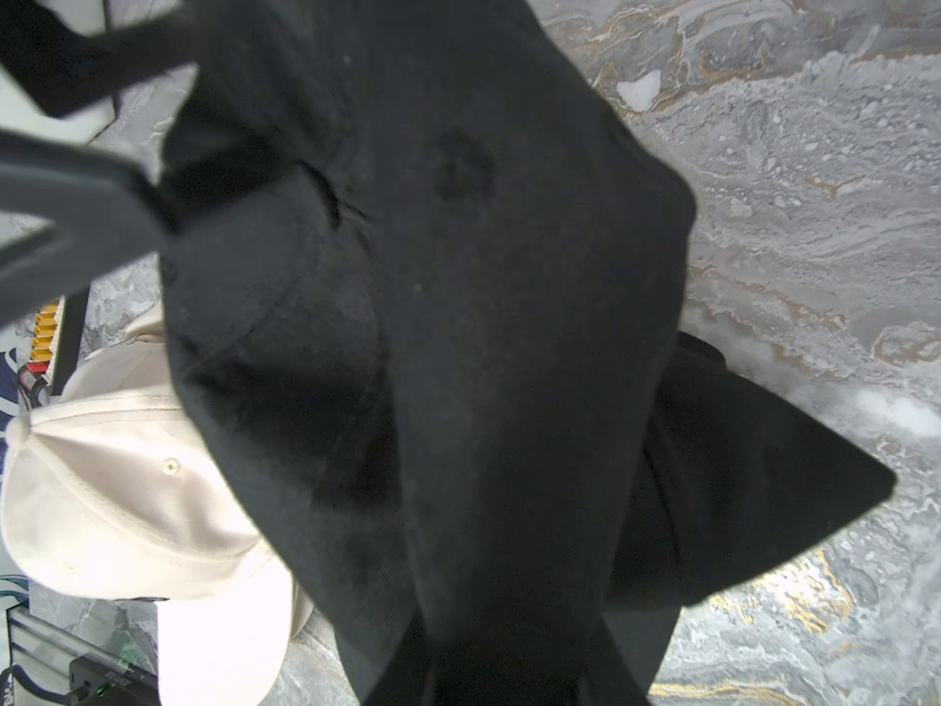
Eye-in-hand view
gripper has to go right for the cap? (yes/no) no
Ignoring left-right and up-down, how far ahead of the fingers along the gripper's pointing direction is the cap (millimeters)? 90
